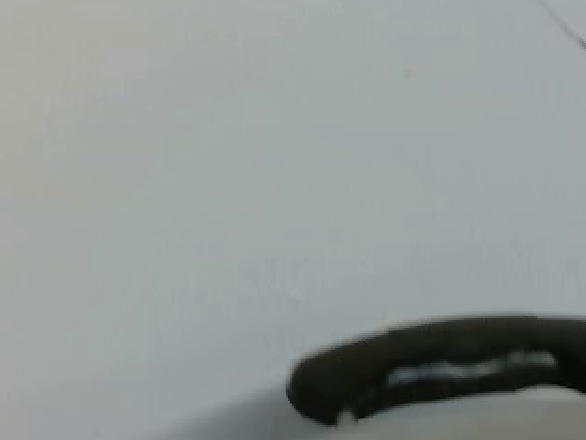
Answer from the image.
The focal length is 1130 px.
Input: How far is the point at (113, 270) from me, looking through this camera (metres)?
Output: around 0.240 metres
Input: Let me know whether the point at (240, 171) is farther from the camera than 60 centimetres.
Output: no
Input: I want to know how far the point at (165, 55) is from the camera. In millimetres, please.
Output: around 232 millimetres
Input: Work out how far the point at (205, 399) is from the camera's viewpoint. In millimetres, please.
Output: around 263 millimetres
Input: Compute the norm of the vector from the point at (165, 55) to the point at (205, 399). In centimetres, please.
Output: around 8.1 centimetres
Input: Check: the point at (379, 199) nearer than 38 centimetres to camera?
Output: yes
